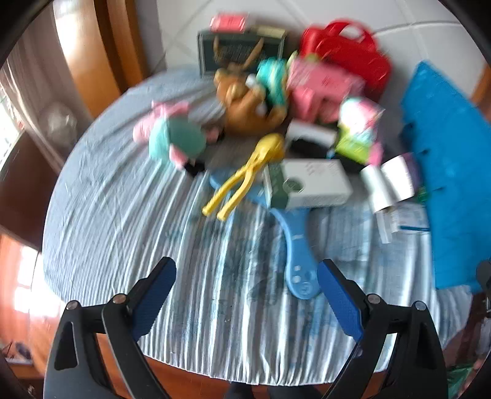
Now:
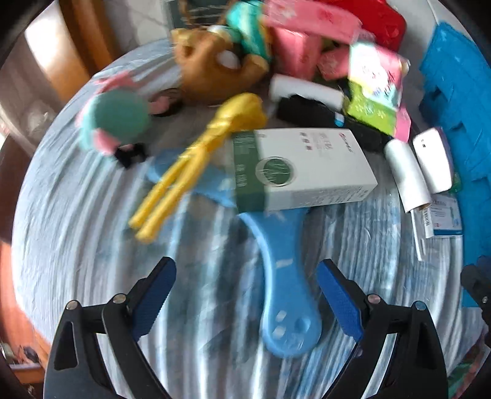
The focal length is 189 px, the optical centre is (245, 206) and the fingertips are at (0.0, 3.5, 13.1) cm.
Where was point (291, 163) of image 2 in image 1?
[302, 180]
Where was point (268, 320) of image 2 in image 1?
[289, 272]
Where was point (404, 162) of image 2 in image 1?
[374, 180]
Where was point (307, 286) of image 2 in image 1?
[311, 252]
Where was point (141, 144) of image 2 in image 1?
[200, 160]
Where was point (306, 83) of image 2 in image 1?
[311, 126]
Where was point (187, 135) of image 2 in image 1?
[231, 159]
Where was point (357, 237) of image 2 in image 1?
[341, 227]
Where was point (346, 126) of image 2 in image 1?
[335, 157]
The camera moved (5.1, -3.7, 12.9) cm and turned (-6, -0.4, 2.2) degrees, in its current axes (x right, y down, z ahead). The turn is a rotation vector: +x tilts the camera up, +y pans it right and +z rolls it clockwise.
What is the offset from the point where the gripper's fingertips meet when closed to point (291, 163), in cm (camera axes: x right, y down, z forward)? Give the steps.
In image 1: (302, 180)
Lens distortion: too large to triangulate
Depth ≈ 16.4 cm
Right of the camera ≈ 4.1 cm
Down from the camera ≈ -3.9 cm
From the fingertips = (right, down, depth) − fingertips = (4.1, -3.9, 16.4) − (0.0, 3.5, 13.1) = (4.1, -7.4, 3.3) cm
Is that point where the fingertips would close? no
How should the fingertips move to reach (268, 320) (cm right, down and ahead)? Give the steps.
In image 1: (289, 272)
Lens distortion: too large to triangulate
Depth ≈ 13.7 cm
Right of the camera ≈ 1.9 cm
Down from the camera ≈ 9.6 cm
From the fingertips = (right, down, depth) − fingertips = (1.9, 9.6, 13.7) − (0.0, 3.5, 13.1) = (1.9, 6.1, 0.6) cm
Is that point where the fingertips would close? no
